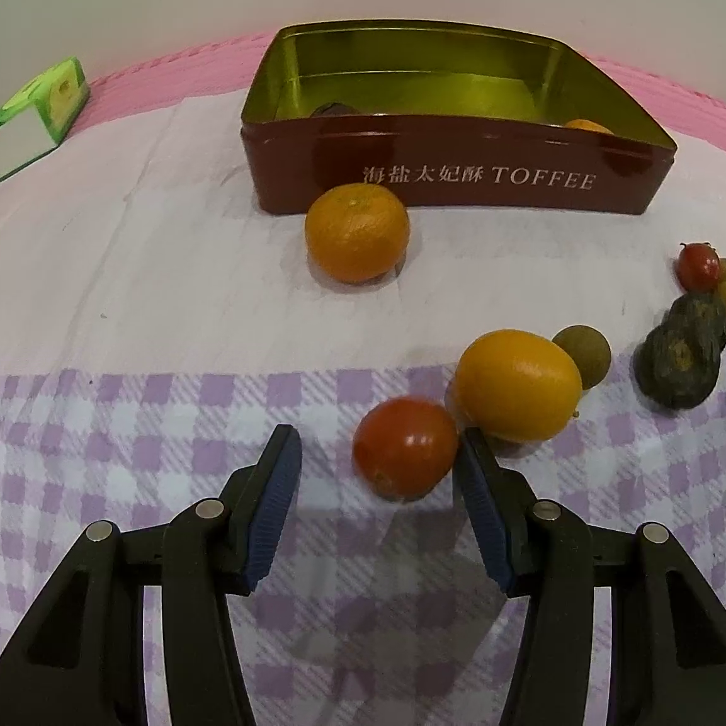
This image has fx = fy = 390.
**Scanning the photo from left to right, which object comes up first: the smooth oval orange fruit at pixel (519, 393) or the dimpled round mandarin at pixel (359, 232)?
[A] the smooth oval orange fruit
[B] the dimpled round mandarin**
[B] the dimpled round mandarin

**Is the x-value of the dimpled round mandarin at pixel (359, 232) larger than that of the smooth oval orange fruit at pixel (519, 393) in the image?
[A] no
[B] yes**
[A] no

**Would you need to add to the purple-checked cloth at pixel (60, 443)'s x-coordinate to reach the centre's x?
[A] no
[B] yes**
[B] yes

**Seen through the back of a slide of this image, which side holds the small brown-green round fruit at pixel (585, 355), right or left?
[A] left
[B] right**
[A] left

